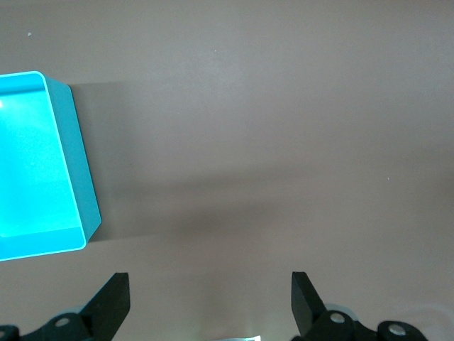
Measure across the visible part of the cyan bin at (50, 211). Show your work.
Physical size ≈ 33.1 cm
Edges: (50, 78), (50, 253)
Apparent size = 253 − 78 = 175 px
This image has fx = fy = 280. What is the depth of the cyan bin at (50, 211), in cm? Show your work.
Distance from the camera = focal length × physical size ÷ apparent size = 280 × 33.1 ÷ 175 = 53.0 cm
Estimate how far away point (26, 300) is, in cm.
63.5
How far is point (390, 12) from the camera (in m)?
0.533
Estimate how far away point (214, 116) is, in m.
0.562
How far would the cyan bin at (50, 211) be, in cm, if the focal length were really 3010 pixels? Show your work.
Distance from the camera = focal length × physical size ÷ apparent size = 3010 × 33.1 ÷ 175 = 569.3 cm
